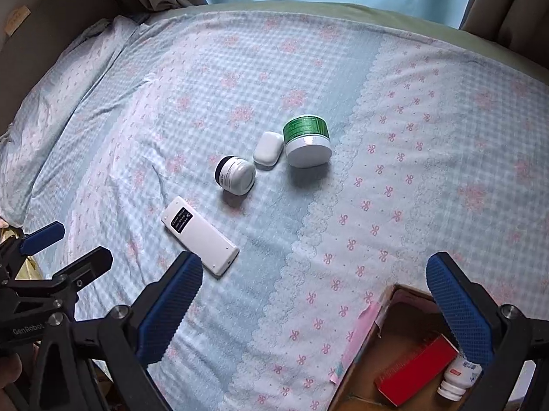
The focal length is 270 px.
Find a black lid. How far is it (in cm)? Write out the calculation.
Pixel: (221, 170)
Edge pixels: (215, 180), (228, 155)
Size in pixels = √((228 − 215)² + (180 − 155)²) = 28 px
Actual size ≈ 4.4 cm
Depth = focal length × actual size / size in pixels = 270 × 4.4 / 28 = 42.4 cm
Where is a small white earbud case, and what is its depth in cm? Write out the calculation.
Pixel: (268, 149)
Edge pixels: (260, 168), (276, 133)
Size in pixels = √((276 − 260)² + (168 − 133)²) = 38 px
Actual size ≈ 6.5 cm
Depth = focal length × actual size / size in pixels = 270 × 6.5 / 38 = 46.2 cm
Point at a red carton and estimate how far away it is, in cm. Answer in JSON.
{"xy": [418, 370], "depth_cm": 23.5}
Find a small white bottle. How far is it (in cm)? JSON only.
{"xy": [457, 381], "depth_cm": 21.5}
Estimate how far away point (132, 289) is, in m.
0.382
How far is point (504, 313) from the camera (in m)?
0.061
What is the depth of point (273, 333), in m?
0.324
